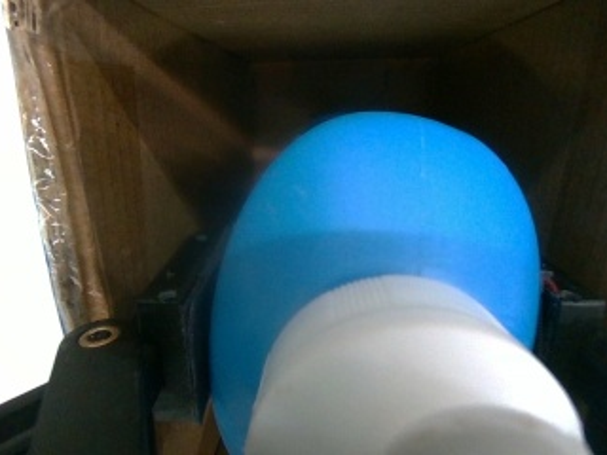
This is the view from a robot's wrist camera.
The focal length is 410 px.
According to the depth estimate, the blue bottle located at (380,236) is 6.1 cm from the camera.
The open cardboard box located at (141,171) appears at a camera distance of 8.9 cm.
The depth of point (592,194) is 7.9 cm.
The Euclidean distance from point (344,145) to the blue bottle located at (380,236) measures 1.5 cm.
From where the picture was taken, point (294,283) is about 6.3 cm away.
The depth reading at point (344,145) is 6.3 cm.
